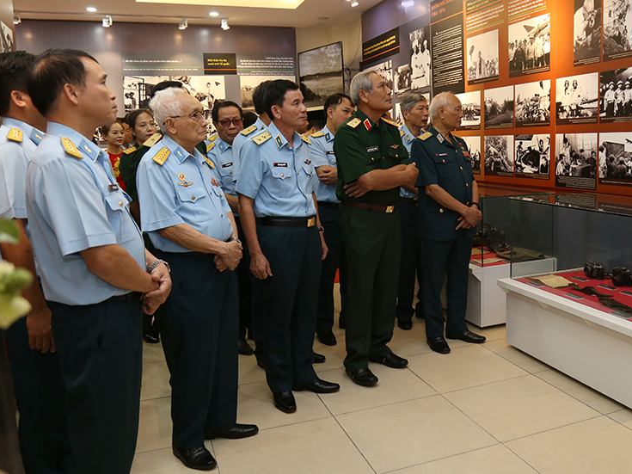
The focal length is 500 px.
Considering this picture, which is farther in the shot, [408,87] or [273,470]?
[408,87]

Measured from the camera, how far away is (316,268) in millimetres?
2879

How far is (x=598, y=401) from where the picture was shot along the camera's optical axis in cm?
281

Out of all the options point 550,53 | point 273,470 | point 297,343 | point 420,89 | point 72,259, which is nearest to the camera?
point 72,259

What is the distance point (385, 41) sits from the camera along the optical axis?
7545 millimetres

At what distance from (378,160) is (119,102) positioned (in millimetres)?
7065

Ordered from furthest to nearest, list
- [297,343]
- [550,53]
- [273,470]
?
[550,53], [297,343], [273,470]

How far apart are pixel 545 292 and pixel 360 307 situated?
1190 millimetres

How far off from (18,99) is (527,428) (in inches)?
108

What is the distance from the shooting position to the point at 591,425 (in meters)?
2.56

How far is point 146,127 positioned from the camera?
410cm

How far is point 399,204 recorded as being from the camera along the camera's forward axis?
13.7ft

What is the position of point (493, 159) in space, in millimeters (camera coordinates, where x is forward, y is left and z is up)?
(5127, -1809, 787)

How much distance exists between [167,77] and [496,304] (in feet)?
23.4

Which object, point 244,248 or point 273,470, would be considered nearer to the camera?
point 273,470

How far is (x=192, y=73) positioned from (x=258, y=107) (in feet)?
22.0

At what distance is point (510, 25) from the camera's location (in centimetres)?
473

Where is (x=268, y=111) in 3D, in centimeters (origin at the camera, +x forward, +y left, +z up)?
(283, 27, 71)

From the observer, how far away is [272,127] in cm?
279

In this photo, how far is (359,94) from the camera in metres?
3.10

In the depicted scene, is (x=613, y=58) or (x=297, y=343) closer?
(x=297, y=343)

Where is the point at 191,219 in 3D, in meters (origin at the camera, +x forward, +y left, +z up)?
(2.17, 0.54, 0.07)

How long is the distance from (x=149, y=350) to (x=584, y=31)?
4.17 metres
